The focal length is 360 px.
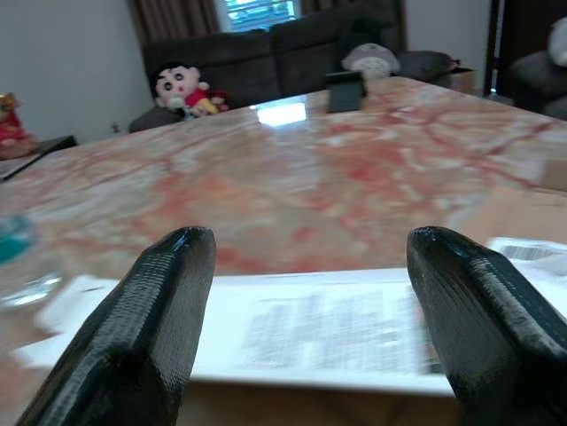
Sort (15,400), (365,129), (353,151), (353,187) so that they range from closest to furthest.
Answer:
1. (15,400)
2. (353,187)
3. (353,151)
4. (365,129)

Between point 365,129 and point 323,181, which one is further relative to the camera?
point 365,129

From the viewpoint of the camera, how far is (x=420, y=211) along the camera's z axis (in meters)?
0.317

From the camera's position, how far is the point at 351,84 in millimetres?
707

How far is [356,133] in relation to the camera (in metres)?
0.544

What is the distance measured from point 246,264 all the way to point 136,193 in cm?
27.9

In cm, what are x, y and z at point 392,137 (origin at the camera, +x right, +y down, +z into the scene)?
(14.7, -10.4, 50.2)

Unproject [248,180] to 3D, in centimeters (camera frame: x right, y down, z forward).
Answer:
(-4.9, -4.0, 46.0)

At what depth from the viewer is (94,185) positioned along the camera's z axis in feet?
1.907

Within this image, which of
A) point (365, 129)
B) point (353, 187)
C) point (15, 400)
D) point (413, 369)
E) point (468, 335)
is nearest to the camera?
point (468, 335)

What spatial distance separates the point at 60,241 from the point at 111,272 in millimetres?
131

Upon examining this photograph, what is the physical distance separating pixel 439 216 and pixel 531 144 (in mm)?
186

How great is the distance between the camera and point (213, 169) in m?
0.531

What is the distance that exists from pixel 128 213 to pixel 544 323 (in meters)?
0.455

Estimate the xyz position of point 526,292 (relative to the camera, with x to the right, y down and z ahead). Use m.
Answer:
(0.041, 0.014, 0.062)

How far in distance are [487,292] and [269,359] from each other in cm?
11.9

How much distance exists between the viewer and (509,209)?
0.934 ft

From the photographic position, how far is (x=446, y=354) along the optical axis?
0.081 meters

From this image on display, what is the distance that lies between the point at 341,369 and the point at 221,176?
382 millimetres

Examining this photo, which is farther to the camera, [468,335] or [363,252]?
[363,252]

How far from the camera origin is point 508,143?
41.2 centimetres

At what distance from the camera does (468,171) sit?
36.7cm

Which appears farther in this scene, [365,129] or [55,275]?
[365,129]
